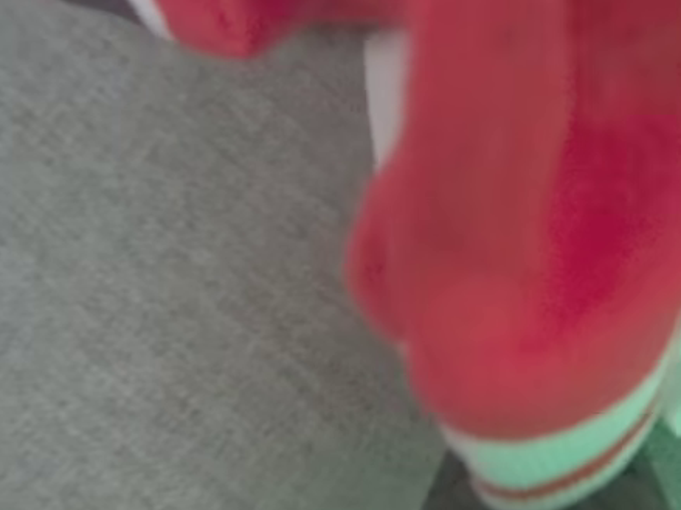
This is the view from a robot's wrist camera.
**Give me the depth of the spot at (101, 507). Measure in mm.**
About 113 millimeters.

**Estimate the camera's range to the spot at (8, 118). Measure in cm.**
About 11.0 centimeters.

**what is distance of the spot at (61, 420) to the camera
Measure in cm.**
About 11.3 centimeters.

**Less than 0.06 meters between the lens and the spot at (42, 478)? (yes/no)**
No.

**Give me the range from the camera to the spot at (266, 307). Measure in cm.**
About 10.5 centimeters.

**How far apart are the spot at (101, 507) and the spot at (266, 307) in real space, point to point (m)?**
About 0.035 meters.

